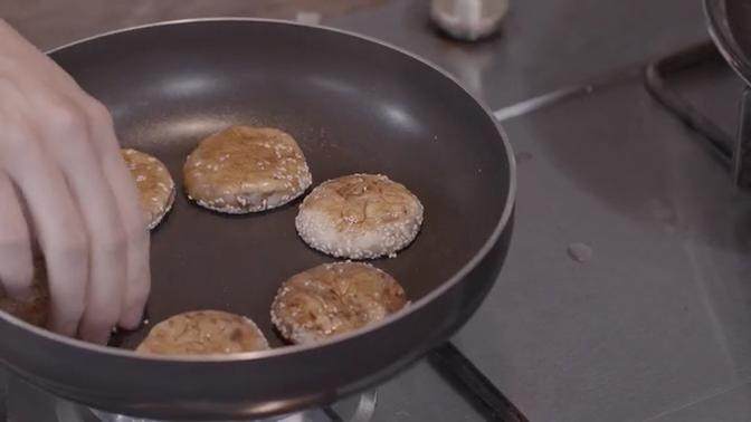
camera-to-golden brown pastry at pixel (334, 300) distance:
83 cm
Euclidean distance the sesame seed bun at pixel (203, 335) to the golden brown pastry at pixel (334, 300):
7 cm
the sesame seed bun at pixel (203, 335) maximum length:
6 cm
length estimate for the golden brown pastry at pixel (334, 300):
6 cm
